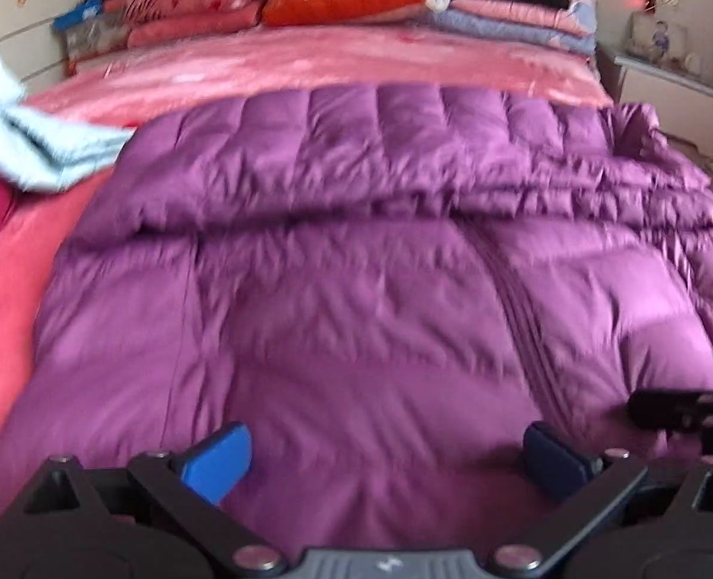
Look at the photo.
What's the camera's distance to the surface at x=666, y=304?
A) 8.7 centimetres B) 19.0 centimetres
B) 19.0 centimetres
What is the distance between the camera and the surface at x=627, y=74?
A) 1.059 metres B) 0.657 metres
A) 1.059 metres
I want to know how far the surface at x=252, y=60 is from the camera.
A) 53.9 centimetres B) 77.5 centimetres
B) 77.5 centimetres
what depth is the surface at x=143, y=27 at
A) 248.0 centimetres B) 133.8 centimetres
B) 133.8 centimetres
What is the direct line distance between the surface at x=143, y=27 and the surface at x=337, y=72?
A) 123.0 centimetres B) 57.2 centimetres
A) 123.0 centimetres
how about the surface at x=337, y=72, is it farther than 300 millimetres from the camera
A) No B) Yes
B) Yes
